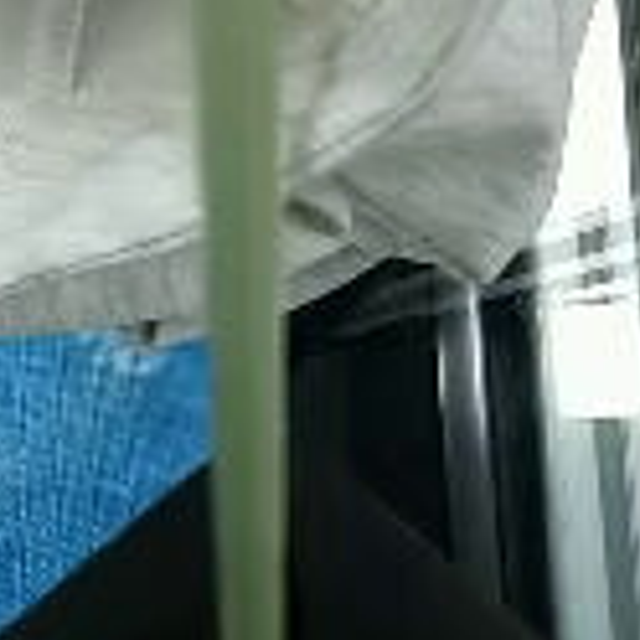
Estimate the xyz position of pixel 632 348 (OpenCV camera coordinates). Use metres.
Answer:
(0.078, 0.007, 0.319)

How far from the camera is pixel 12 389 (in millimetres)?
269

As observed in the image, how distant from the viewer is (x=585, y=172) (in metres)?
0.321

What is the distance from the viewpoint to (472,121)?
0.229 m

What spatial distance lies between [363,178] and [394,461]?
86 millimetres

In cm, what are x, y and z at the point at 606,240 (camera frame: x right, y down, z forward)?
(7.3, -2.0, 32.1)

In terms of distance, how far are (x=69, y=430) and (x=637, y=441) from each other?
0.463ft

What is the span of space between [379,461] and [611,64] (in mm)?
122

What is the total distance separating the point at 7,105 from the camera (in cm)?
19.0

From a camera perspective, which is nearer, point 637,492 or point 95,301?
point 95,301

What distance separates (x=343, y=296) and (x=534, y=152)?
2.82 inches

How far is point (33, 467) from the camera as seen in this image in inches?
10.56

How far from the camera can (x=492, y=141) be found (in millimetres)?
234

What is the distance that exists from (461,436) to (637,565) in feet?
0.181

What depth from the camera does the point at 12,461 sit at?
26.7 centimetres

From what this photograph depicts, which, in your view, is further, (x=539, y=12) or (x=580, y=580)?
(x=580, y=580)

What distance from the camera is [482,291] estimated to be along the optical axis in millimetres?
308

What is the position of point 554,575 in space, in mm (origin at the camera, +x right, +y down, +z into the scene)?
(56, 62, 305)

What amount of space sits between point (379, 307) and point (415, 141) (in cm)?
7.5

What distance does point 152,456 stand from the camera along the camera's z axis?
276 mm

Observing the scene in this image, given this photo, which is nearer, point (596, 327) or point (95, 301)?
point (95, 301)
